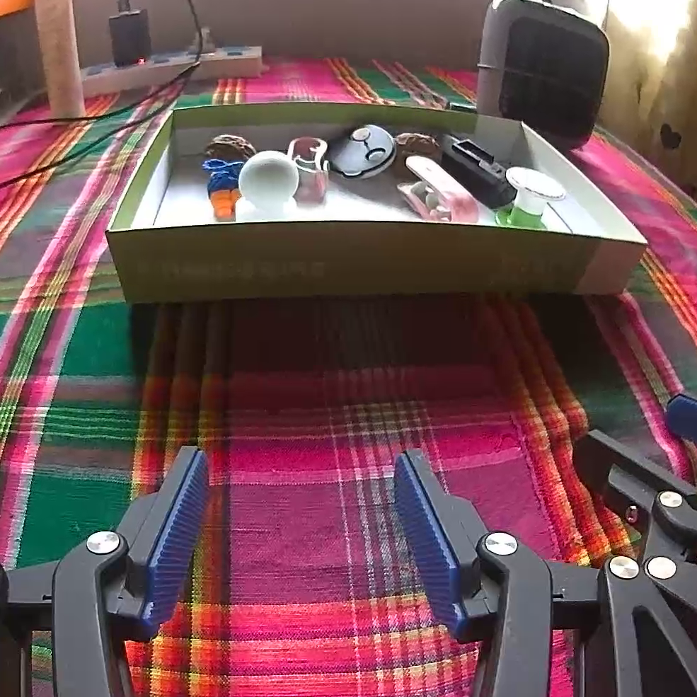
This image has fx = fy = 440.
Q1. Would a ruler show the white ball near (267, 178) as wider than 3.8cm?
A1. No.

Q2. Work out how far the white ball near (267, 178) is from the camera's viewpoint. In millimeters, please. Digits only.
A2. 173

